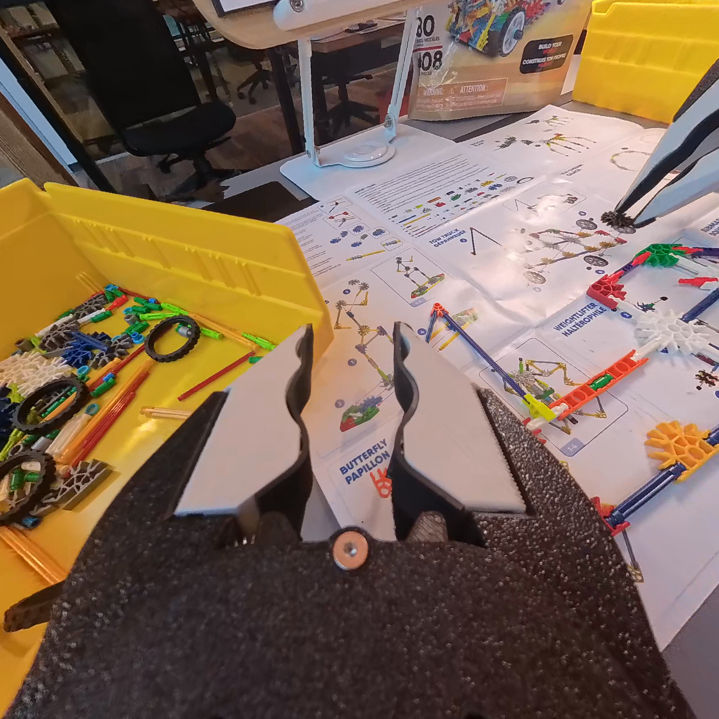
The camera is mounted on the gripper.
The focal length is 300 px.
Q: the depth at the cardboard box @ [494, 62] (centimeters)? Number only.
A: 43
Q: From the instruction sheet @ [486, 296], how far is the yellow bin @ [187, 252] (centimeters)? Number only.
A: 23
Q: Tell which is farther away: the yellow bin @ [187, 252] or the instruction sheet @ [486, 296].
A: instruction sheet
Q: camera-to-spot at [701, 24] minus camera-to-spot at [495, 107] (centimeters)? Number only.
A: -14
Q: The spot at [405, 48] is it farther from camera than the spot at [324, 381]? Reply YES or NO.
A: YES
